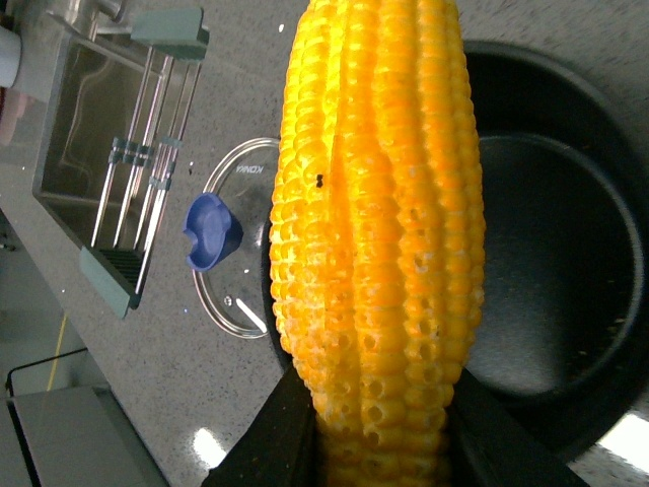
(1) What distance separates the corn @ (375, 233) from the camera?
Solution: 7 cm
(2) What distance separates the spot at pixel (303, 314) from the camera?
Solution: 7 cm
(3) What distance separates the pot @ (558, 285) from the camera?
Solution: 20 cm
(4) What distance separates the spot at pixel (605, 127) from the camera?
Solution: 13 cm
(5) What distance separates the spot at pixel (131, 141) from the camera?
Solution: 57 cm
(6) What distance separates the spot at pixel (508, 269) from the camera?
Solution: 21 cm
